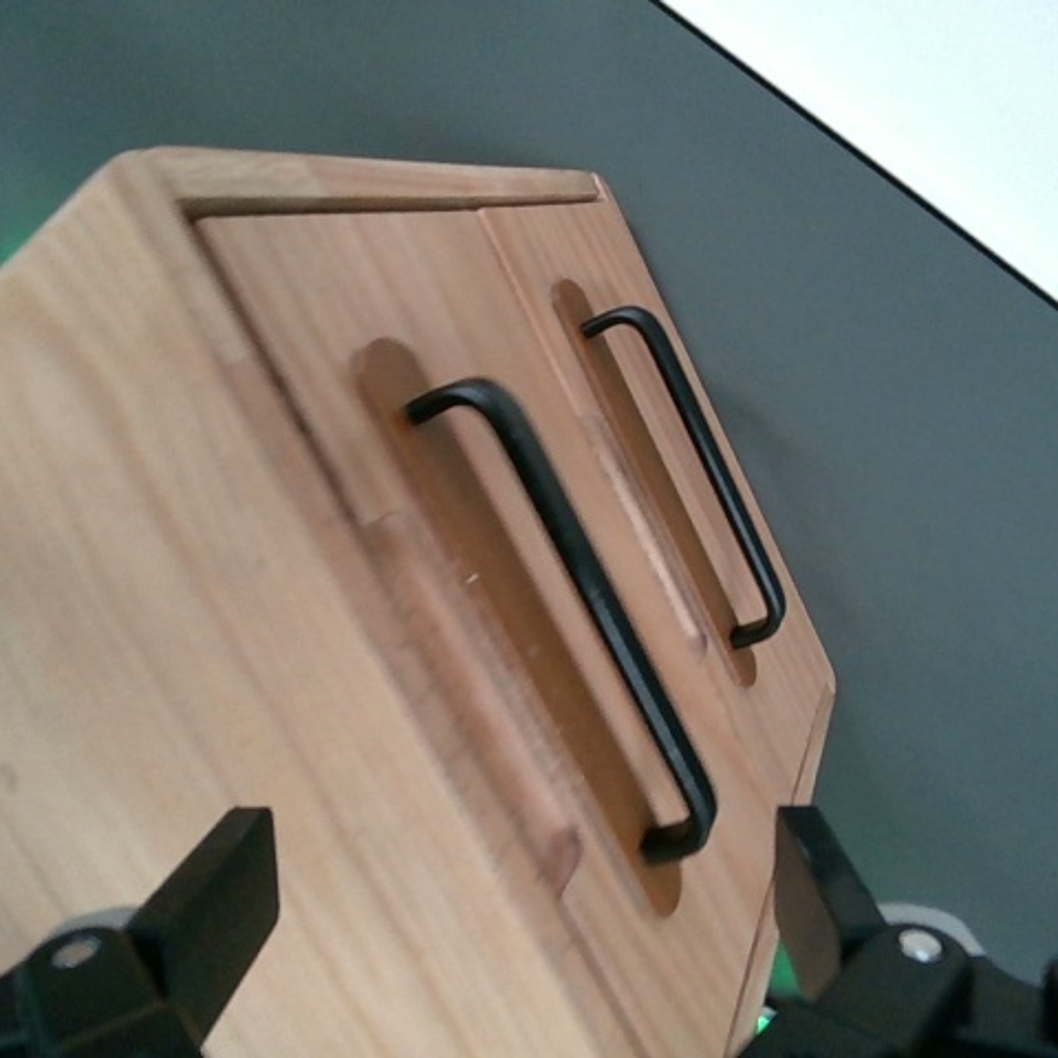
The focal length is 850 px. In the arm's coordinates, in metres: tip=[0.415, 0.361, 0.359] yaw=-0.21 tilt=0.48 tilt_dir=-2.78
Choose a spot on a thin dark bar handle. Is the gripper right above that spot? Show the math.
Thin dark bar handle: pixel (679, 838)
Spot straight below the gripper: (824, 389)
Gap right in the picture ≈ 0.002 m
Gap up in the picture ≈ -0.088 m
Picture right, in the arm's axes = (cos(yaw), sin(yaw)) = (cos(-0.21), sin(-0.21)) = (0.978, -0.208)
Picture up, in the arm's axes = (-sin(yaw), cos(yaw)) = (0.208, 0.978)
Move = gap right × picture right + gap up × picture up = 0.002 × (0.978, -0.208) + (-0.088) × (0.208, 0.978) = (-0.016, -0.086) m
New position = tip + move = (0.415, 0.361) + (-0.016, -0.086) = (0.399, 0.275) m
Distance to move = √((-0.016)² + (-0.086)²) = 0.087 m
Lined up (within 0.02 m)? 0.087 ≥ 0.02, so no
